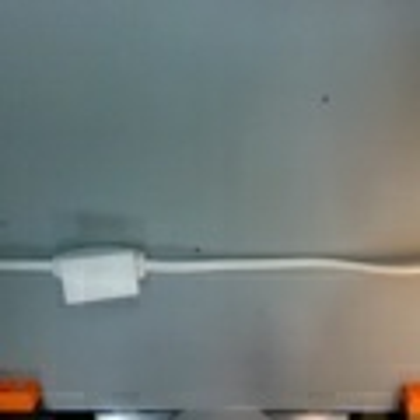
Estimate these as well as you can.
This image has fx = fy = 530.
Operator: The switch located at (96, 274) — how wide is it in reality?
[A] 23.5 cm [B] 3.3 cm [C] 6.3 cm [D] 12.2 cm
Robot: B
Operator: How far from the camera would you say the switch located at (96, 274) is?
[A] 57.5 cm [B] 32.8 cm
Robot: B
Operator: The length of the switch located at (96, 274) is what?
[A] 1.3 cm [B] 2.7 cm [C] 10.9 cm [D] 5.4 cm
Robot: D
